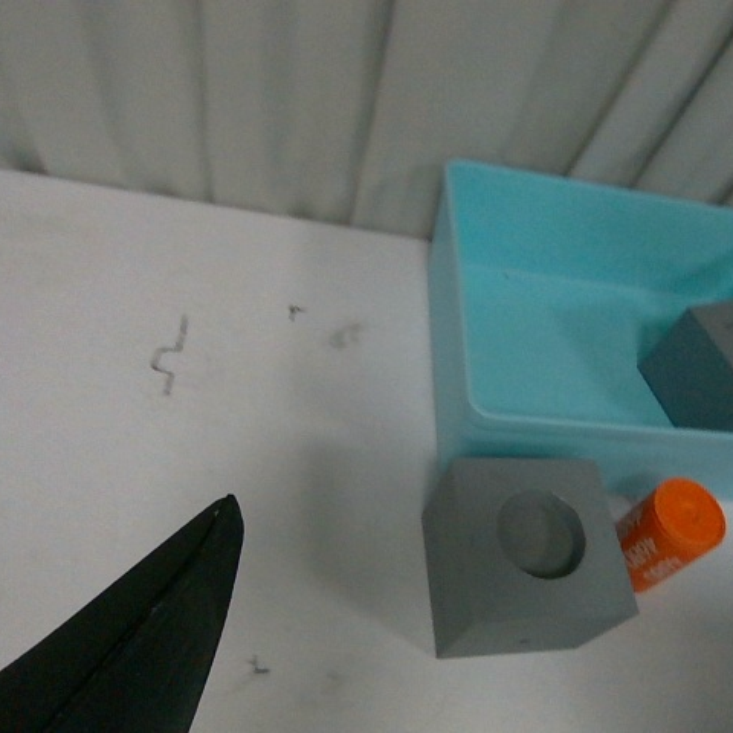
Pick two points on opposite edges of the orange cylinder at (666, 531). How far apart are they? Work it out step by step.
Physical size ≈ 4.3 cm
Opposite edges: (645, 498), (687, 564)
Size in pixels = √((687 − 645)² + (564 − 498)²) = 78 px
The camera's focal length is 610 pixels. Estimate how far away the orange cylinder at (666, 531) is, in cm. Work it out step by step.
Depth = focal length × physical size / size in pixels = 610 × 4.3 / 78 = 33.6 cm
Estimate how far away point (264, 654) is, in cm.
33.2
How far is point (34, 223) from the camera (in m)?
0.478
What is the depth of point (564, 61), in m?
0.425
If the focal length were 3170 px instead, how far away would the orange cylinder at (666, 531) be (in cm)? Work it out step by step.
Depth = focal length × physical size / size in pixels = 3170 × 4.3 / 78 = 174.8 cm
